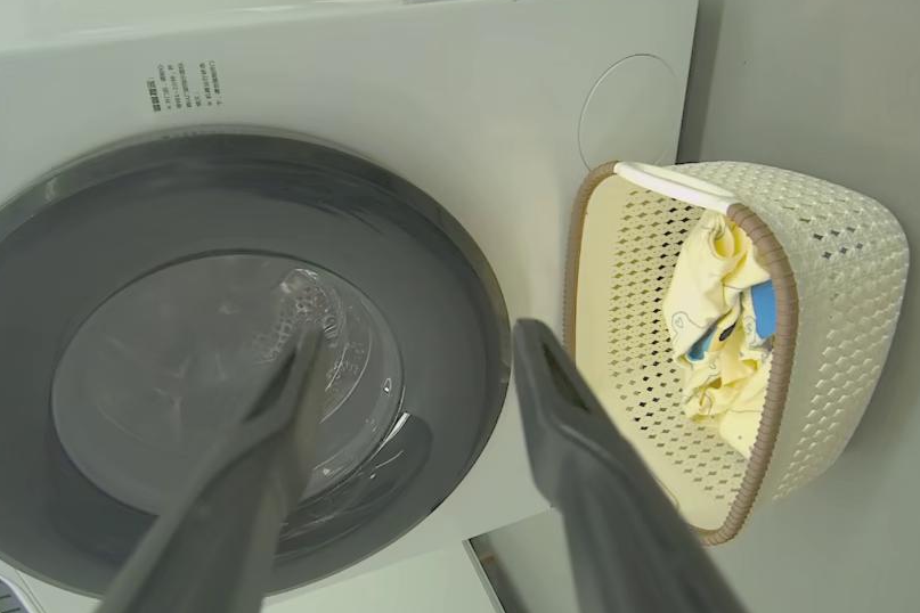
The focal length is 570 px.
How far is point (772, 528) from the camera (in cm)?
54.8
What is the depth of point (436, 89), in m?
0.433
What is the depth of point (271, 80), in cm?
39.2
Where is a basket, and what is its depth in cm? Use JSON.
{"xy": [828, 236], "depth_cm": 35.5}
